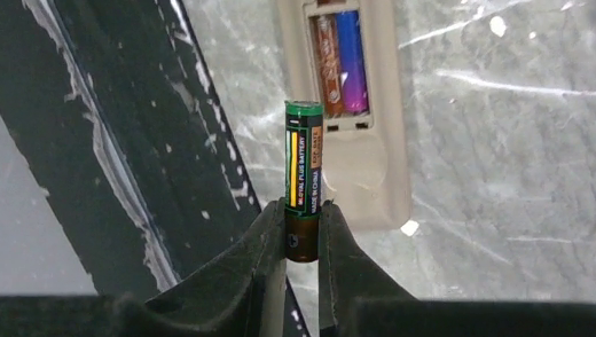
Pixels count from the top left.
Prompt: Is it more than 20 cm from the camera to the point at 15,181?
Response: Yes.

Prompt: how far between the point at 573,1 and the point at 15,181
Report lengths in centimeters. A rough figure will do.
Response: 30 cm.

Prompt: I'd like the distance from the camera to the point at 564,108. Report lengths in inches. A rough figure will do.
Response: 9 in.

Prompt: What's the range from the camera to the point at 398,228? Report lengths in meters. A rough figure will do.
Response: 0.26 m.

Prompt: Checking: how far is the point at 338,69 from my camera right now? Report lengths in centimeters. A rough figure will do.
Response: 21 cm.

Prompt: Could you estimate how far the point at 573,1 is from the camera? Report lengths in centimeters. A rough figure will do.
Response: 20 cm.

